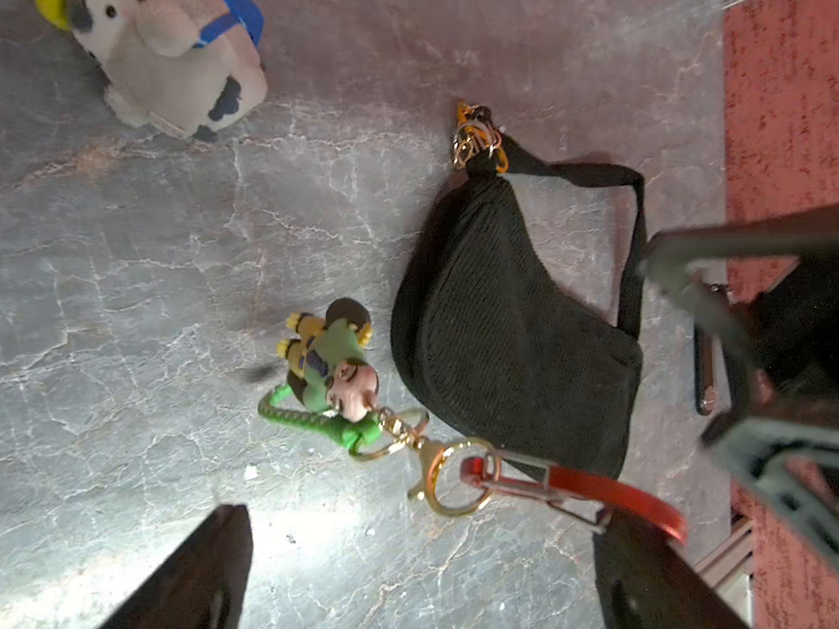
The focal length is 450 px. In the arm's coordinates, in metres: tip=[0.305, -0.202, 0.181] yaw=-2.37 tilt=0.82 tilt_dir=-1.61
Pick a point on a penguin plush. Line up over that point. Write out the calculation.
Penguin plush: at (156, 25)
Where the gripper would land: (215, 389)
Offset right in the image ≈ -0.039 m
Offset up in the image ≈ 0.138 m
Image right, in the arm's axes = (cos(yaw), sin(yaw)) = (cos(-2.37), sin(-2.37)) = (-0.717, -0.697)
Image up, in the arm's axes = (-sin(yaw), cos(yaw)) = (0.697, -0.717)
Move = offset right * image right + offset up * image up = -0.039 * (-0.717, -0.697) + 0.138 * (0.697, -0.717) = (0.124, -0.072) m
Goal = tip + move = (0.305, -0.202) + (0.124, -0.072) = (0.429, -0.274) m
Distance to move = sqrt(0.124^2 + (-0.072)^2) = 0.143 m
Lined up already (within 0.02 m)? 0.143 >= 0.02, so no
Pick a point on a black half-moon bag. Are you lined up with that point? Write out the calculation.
Black half-moon bag: at (514, 341)
Where the gripper would land: (215, 389)
Offset right in the image ≈ 0.198 m
Offset up in the image ≈ 0.013 m
Image right, in the arm's axes = (cos(yaw), sin(yaw)) = (cos(-2.37), sin(-2.37)) = (-0.717, -0.697)
Image up, in the arm's axes = (-sin(yaw), cos(yaw)) = (0.697, -0.717)
Move = offset right * image right + offset up * image up = 0.198 * (-0.717, -0.697) + 0.013 * (0.697, -0.717) = (-0.133, -0.147) m
Goal = tip + move = (0.305, -0.202) + (-0.133, -0.147) = (0.172, -0.349) m
Distance to move = sqrt((-0.133)^2 + (-0.147)^2) = 0.198 m
Lined up (within 0.02 m)? 0.198 >= 0.02, so no
